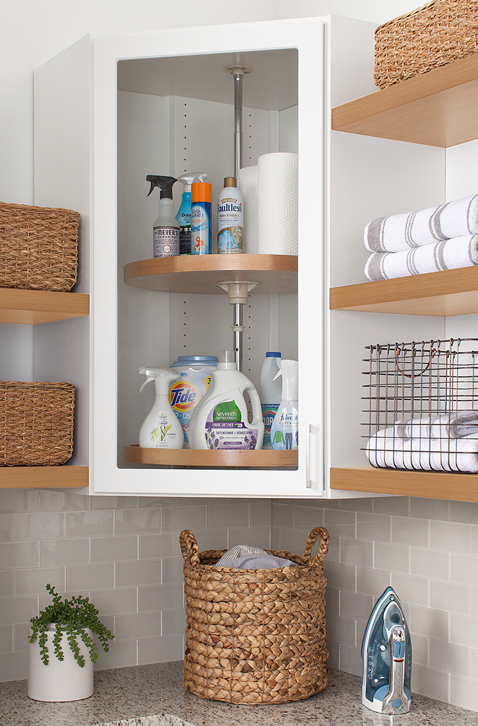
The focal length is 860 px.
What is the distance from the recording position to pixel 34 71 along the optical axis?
207 cm

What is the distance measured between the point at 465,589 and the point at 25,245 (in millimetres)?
1138

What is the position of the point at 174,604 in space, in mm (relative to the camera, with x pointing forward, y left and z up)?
(2181, 163, -614)

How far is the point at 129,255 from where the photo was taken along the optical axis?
180 cm

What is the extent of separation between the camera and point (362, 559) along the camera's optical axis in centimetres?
201

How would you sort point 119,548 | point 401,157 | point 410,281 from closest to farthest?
point 410,281 → point 401,157 → point 119,548

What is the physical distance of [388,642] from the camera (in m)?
1.69

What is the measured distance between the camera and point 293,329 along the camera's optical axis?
1.72 meters

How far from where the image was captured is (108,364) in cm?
179

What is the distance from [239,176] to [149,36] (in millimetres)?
340

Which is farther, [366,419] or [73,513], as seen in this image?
[73,513]

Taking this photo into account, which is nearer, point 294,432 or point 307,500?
point 294,432

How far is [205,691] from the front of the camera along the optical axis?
1787 mm

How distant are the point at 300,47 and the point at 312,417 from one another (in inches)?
28.9

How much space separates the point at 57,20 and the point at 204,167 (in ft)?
2.04

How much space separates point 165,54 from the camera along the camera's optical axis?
1.79 meters

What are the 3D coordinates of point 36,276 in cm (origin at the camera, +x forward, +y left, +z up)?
(178, 42, 18)

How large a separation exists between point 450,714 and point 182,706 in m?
0.54

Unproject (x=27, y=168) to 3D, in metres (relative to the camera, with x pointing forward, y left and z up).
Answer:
(2.06, 0.51, 0.46)

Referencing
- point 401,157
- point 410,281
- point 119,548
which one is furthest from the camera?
point 119,548

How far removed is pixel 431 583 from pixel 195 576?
0.50 m

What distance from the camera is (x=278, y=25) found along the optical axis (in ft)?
5.69

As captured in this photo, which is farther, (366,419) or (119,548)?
(119,548)
